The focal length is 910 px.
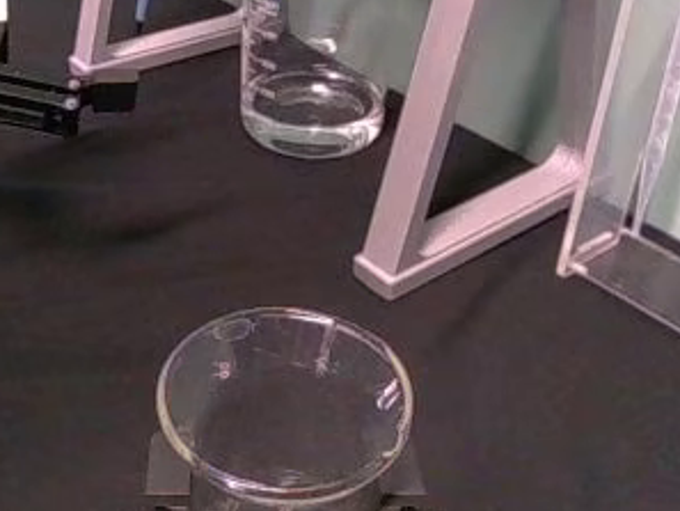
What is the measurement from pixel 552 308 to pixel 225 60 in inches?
12.06

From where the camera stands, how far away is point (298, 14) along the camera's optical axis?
0.469 metres

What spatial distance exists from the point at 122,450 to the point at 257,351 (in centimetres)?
18.7

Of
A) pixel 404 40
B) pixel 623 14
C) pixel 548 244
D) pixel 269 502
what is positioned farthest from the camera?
pixel 404 40

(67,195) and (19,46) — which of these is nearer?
(67,195)

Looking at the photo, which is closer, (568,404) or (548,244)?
(568,404)

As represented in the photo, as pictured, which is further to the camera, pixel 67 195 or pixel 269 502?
pixel 67 195

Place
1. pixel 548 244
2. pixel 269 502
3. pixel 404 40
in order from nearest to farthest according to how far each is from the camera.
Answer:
1. pixel 269 502
2. pixel 548 244
3. pixel 404 40

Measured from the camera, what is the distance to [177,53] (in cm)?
61.0

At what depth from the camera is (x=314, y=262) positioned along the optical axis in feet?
1.423

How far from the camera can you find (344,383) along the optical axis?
0.166 m

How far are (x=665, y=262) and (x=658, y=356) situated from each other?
60 millimetres

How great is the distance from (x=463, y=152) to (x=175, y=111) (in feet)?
0.580

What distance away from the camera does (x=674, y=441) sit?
361 millimetres

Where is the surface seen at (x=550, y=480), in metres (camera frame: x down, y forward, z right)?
(0.080, 0.341, 0.074)

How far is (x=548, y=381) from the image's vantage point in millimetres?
382

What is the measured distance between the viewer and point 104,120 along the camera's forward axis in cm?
53.3

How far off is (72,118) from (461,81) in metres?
0.160

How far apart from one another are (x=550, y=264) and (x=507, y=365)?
7.9cm

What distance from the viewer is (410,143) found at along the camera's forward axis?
15.44 inches

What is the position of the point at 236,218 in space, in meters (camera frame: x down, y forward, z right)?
(-0.019, 0.460, -0.053)

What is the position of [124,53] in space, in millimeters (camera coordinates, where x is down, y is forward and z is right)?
(-135, 585, -144)

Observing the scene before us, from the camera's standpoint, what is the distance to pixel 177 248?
435 millimetres
